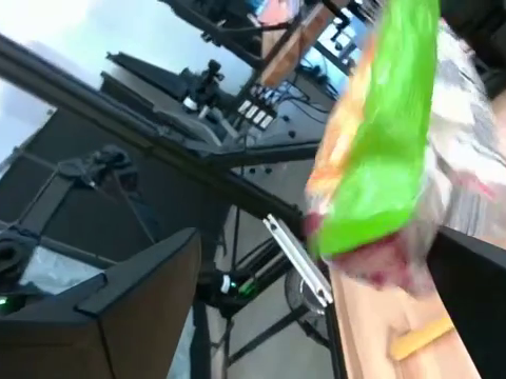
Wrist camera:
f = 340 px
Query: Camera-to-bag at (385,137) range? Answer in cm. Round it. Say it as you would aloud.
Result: nine centimetres
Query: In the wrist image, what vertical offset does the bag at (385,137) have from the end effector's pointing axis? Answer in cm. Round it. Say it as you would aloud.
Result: up: four centimetres
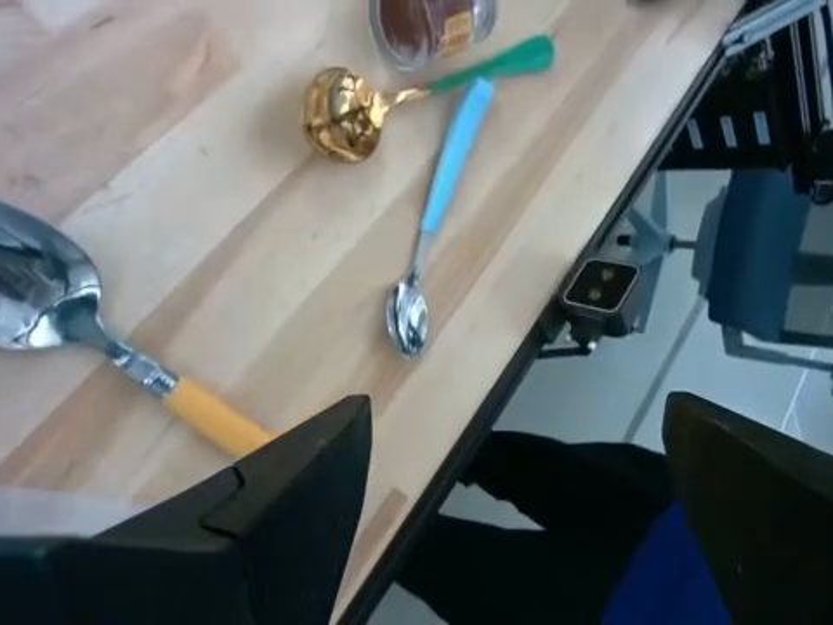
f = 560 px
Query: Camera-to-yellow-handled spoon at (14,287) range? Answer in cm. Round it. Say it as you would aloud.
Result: eighteen centimetres
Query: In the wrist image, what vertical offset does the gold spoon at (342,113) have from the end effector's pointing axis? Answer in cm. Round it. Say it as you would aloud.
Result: up: six centimetres
